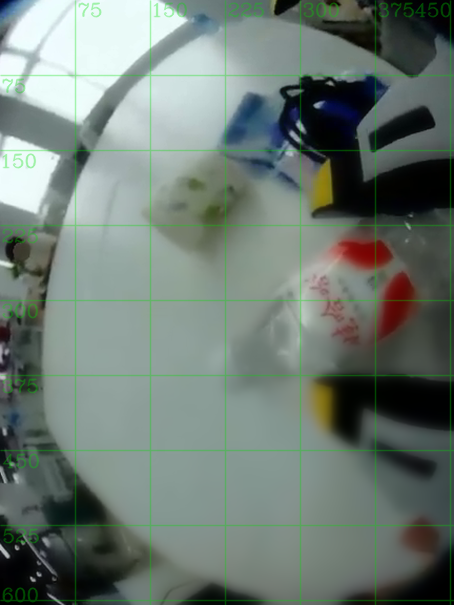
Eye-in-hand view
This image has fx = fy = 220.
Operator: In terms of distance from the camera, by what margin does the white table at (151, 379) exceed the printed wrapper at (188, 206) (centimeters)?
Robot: 5.9 centimeters more distance.
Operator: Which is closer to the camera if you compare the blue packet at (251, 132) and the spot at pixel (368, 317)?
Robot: The spot at pixel (368, 317).
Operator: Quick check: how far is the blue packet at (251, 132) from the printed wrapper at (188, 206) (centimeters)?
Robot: Close to 10.9 centimeters.
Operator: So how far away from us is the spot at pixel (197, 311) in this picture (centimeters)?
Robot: Looks like 19.8 centimeters.
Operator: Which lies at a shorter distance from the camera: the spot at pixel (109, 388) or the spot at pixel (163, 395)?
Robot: Going with the spot at pixel (163, 395).
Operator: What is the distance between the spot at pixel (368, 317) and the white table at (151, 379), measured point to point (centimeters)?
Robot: They're about 21.3 centimeters apart.
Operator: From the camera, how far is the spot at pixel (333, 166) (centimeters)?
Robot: Looks like 7.3 centimeters.
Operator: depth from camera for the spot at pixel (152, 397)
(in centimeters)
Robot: Roughly 21.6 centimeters from the viewpoint.
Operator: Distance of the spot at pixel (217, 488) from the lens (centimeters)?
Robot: 15.2 centimeters or so.
